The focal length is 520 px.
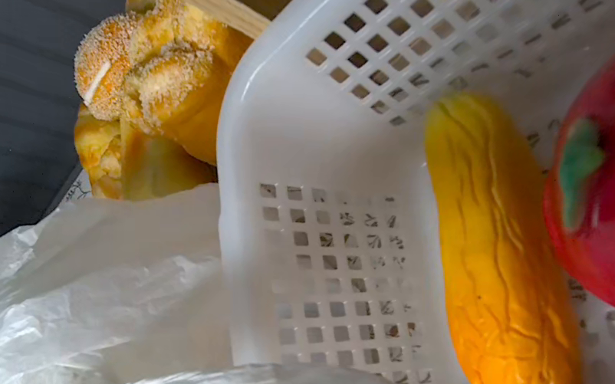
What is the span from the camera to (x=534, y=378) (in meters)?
0.187

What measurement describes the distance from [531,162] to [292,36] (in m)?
0.106

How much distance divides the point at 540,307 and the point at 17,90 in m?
0.569

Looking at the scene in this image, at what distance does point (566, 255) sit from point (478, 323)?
0.139ft

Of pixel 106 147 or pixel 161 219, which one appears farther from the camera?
pixel 106 147

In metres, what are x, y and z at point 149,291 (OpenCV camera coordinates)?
(-0.068, 0.040, 0.211)

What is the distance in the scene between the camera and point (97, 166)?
0.501 metres

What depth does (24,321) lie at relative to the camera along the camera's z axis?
0.611 feet

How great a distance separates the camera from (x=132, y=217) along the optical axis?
24.5 cm

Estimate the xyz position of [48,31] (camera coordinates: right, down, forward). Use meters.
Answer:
(-0.261, -0.149, 0.519)

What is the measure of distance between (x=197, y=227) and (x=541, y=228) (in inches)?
5.84

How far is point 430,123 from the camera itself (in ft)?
0.757

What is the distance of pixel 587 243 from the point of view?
0.149 m

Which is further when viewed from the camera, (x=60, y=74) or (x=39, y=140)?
(x=39, y=140)

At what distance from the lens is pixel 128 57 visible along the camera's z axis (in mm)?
378

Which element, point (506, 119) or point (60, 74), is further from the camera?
point (60, 74)

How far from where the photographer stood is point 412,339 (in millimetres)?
243

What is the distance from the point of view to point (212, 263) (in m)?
0.230

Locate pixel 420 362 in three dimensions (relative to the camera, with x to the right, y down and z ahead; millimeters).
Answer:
(52, 76, 239)

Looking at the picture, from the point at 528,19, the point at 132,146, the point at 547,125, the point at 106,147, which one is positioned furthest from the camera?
the point at 106,147

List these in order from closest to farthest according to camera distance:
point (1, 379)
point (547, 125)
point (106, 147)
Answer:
1. point (1, 379)
2. point (547, 125)
3. point (106, 147)

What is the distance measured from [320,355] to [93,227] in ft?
0.394

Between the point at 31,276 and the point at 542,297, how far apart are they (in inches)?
8.02
